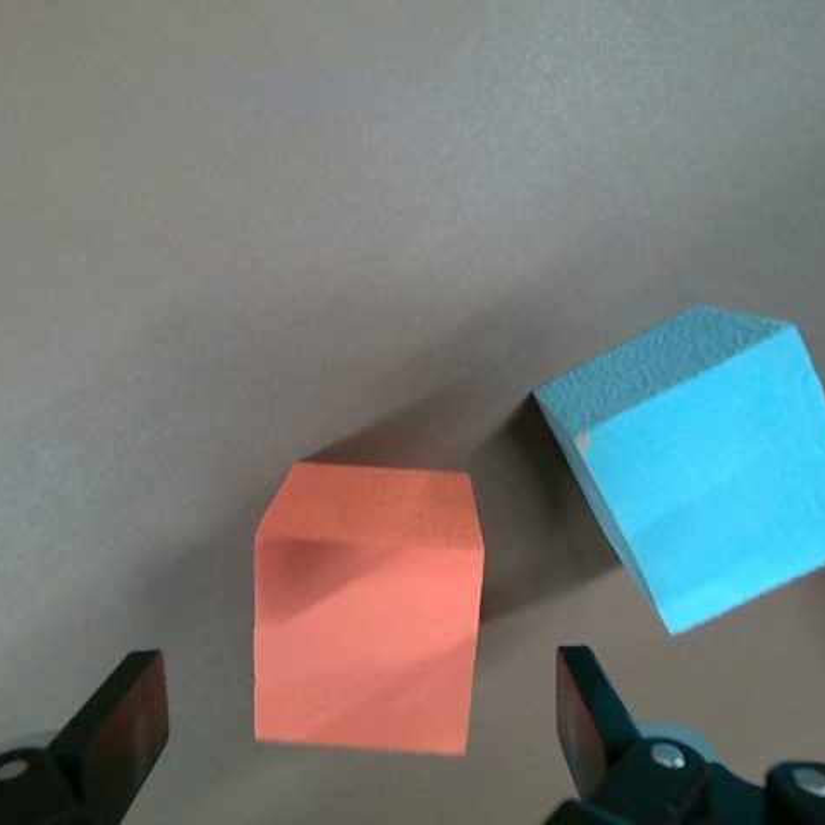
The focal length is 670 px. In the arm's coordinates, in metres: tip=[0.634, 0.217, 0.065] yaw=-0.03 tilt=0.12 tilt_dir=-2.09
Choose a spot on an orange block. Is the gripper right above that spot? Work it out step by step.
Orange block: pixel (370, 626)
Going straight down, the gripper lands at: (366, 636)
Error right in the image ≈ 0.001 m
Error up in the image ≈ 0.003 m
Image right, in the arm's axes = (cos(yaw), sin(yaw)) = (cos(-0.03), sin(-0.03)) = (1.000, -0.030)
Image up, in the arm's axes = (-sin(yaw), cos(yaw)) = (0.030, 1.000)
Move = error right × image right + error up × image up = 0.001 × (1.000, -0.030) + 0.003 × (0.030, 1.000) = (0.001, 0.003) m
Target = tip + move = (0.634, 0.217) + (0.001, 0.003) = (0.635, 0.220) m
Distance to move = √(0.001² + 0.003²) = 0.003 m
Lined up (within 0.02 m)? 0.003 < 0.02, so yes
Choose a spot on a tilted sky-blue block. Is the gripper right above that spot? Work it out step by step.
Tilted sky-blue block: pixel (712, 464)
Going straight down, the gripper lands at: (366, 636)
Error right in the image ≈ 0.086 m
Error up in the image ≈ 0.046 m
Image right, in the arm's axes = (cos(yaw), sin(yaw)) = (cos(-0.03), sin(-0.03)) = (1.000, -0.030)
Image up, in the arm's axes = (-sin(yaw), cos(yaw)) = (0.030, 1.000)
Move = error right × image right + error up × image up = 0.086 × (1.000, -0.030) + 0.046 × (0.030, 1.000) = (0.087, 0.043) m
Target = tip + move = (0.634, 0.217) + (0.087, 0.043) = (0.721, 0.260) m
Distance to move = √(0.087² + 0.043²) = 0.097 m
Lined up (within 0.02 m)? 0.097 ≥ 0.02, so no
